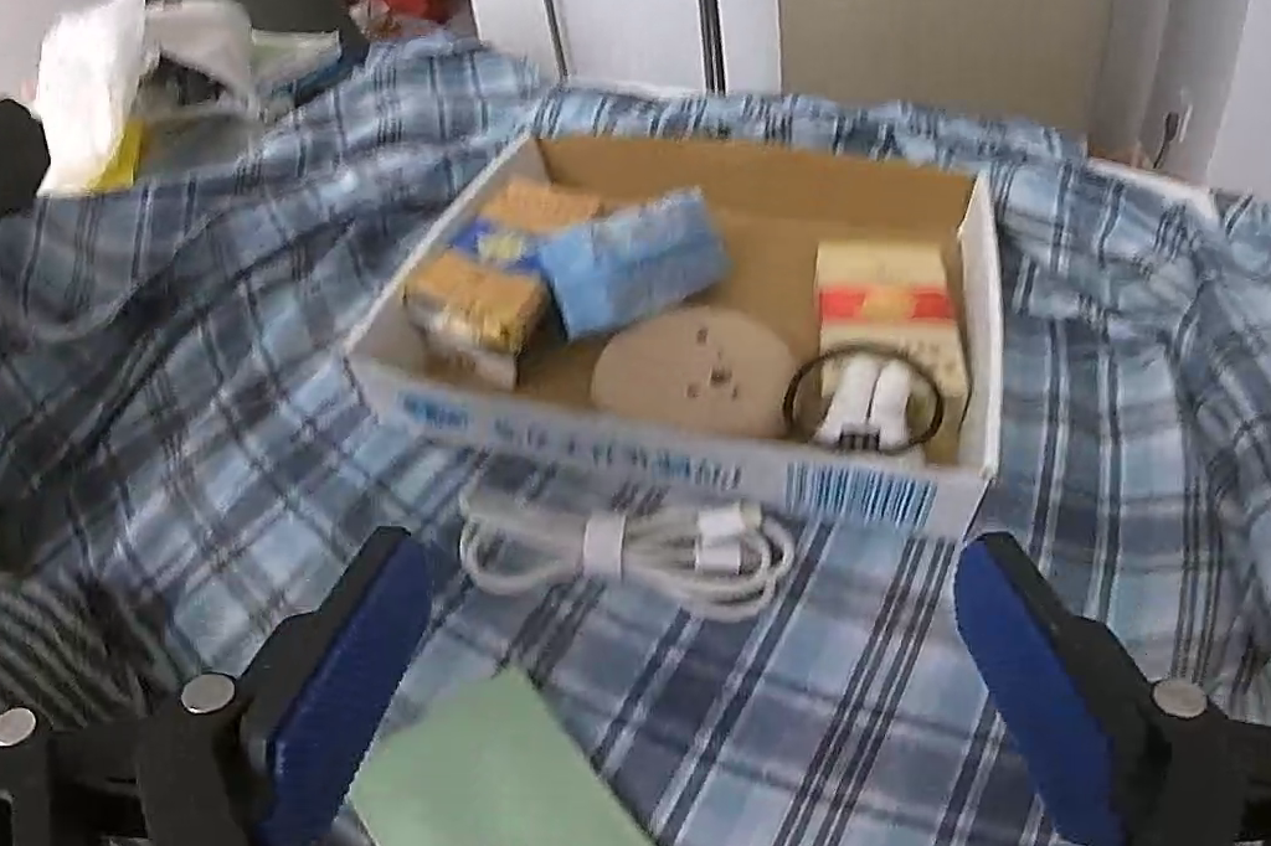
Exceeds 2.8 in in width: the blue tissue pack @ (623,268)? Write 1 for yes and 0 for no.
0
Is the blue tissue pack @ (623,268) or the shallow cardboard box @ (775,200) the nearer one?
That's the blue tissue pack.
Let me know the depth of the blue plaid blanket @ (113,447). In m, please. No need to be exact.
I'd say 0.29 m.
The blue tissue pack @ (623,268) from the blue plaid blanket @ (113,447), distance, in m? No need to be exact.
Looks like 0.27 m.
